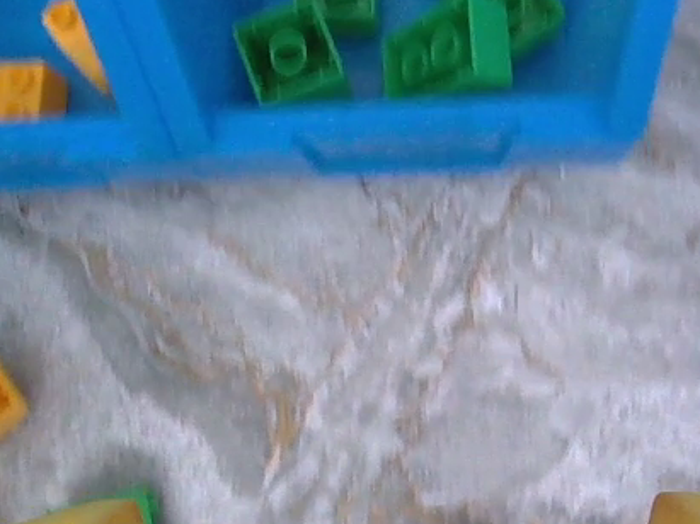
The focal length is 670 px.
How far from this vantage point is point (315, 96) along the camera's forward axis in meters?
0.239

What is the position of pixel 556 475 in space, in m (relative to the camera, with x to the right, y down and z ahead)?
(0.078, 0.081, 0.244)

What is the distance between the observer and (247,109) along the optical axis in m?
0.226

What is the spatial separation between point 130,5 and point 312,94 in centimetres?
7.0

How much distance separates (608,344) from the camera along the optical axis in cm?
24.9

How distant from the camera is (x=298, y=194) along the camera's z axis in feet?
0.908

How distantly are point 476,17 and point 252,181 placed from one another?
0.111 metres

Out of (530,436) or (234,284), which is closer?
(530,436)

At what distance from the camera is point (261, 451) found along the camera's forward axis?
10.31 inches

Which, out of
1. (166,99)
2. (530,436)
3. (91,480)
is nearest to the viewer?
(166,99)

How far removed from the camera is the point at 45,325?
0.283m

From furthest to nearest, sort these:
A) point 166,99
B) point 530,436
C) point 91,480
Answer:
point 91,480 → point 530,436 → point 166,99

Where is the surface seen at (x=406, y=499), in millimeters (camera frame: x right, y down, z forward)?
(22, 91, 251)

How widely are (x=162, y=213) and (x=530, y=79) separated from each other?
0.527ft

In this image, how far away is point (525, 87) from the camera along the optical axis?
0.263 m

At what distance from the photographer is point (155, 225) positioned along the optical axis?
28.3cm

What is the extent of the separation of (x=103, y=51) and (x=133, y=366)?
0.130 metres

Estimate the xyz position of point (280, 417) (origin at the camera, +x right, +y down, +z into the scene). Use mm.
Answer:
(-27, 61, 263)

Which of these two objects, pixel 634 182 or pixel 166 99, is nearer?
pixel 166 99

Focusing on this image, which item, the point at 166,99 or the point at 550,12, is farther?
the point at 550,12

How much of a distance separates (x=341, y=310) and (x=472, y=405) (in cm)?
6.3

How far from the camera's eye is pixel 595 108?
20.7 cm

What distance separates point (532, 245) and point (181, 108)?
14.0 centimetres
